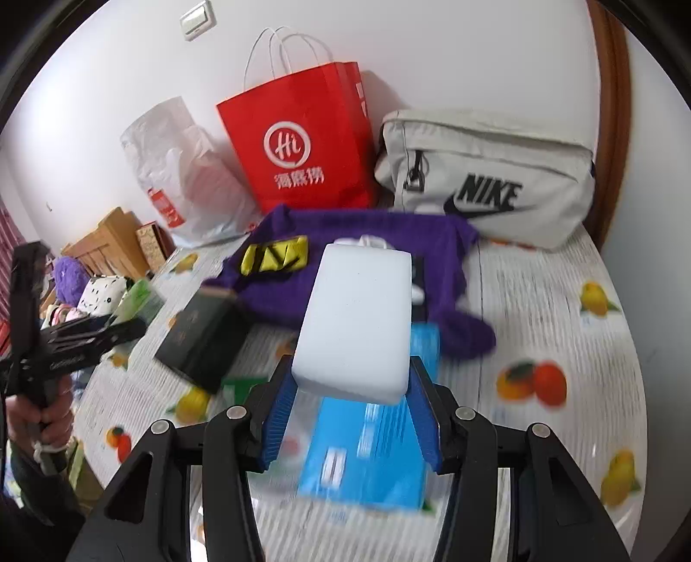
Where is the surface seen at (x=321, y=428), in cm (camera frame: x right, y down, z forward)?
(-2.2, 10.0, 17.9)

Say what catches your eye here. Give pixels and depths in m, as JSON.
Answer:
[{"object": "blue box", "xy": [372, 454], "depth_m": 0.157}, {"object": "dark box", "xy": [203, 342], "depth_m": 0.260}, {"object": "white sponge block", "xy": [359, 320], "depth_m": 0.117}]

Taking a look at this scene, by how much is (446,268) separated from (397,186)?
164mm

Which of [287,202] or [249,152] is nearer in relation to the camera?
[249,152]

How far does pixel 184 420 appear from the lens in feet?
0.84

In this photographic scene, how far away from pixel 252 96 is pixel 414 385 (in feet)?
1.49

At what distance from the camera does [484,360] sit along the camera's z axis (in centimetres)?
24.1

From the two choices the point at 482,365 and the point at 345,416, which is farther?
the point at 482,365

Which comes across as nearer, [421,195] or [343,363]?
[343,363]

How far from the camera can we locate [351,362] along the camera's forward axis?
0.349ft

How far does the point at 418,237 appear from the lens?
0.38 m

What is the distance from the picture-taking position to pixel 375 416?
0.17 m

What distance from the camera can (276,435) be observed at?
3.05 inches

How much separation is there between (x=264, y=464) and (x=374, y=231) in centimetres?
38.1

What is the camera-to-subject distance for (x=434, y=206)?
36.4cm

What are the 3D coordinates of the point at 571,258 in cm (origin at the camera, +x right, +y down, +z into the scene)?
(33.8, -5.4, 30.2)

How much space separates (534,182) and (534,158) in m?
0.04

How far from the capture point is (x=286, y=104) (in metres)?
0.32
